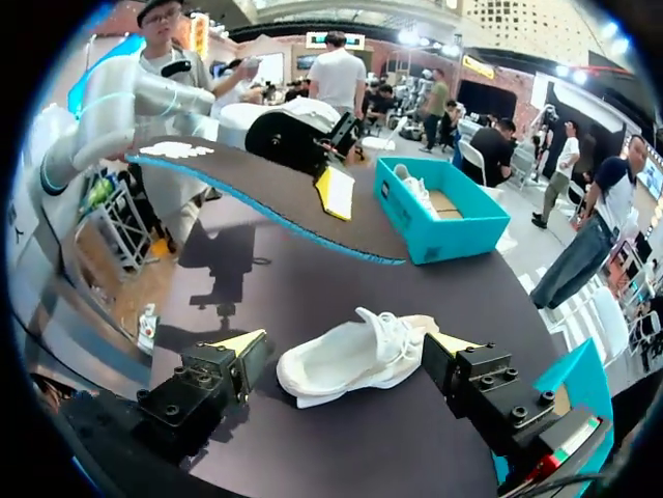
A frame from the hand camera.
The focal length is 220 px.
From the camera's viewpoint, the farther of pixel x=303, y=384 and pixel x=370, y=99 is pixel x=370, y=99.
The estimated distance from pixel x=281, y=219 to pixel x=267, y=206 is 0.4 inches.
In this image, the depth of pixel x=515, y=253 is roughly 71.8 inches.
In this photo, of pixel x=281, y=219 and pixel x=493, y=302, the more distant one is pixel x=493, y=302.
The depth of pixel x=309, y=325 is 16.0 inches.
